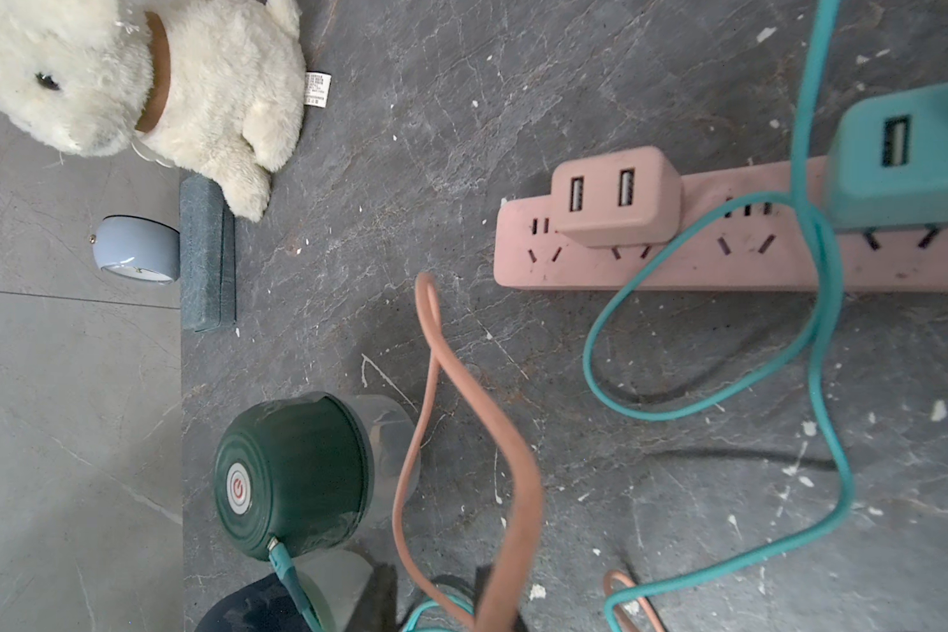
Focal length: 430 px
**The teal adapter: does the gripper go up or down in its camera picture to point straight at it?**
Up.

